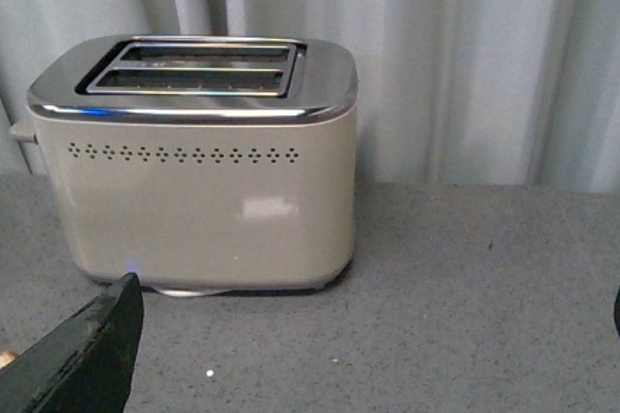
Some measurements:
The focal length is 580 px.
width of the toaster (centimeters)?
Answer: 23.7
Camera-to-toaster range (centimeters)?
Answer: 41.6
